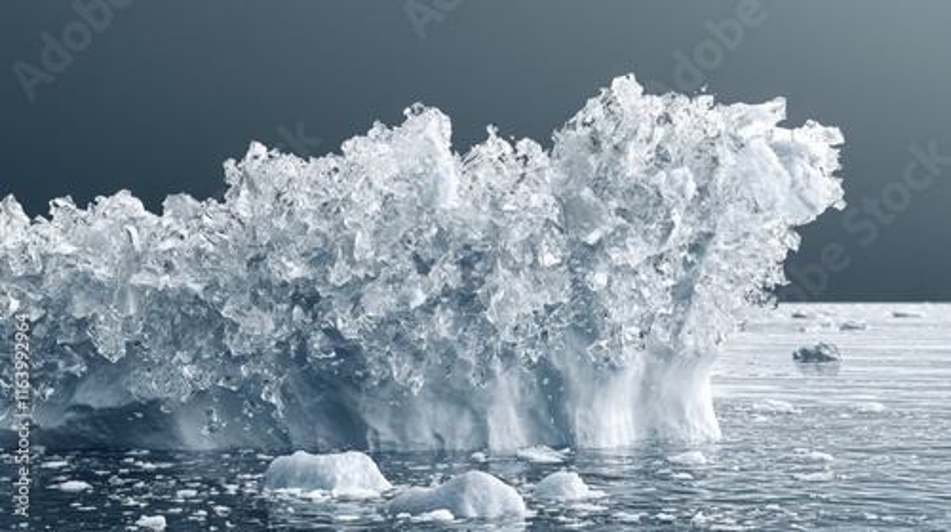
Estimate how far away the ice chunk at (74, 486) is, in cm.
1523.4
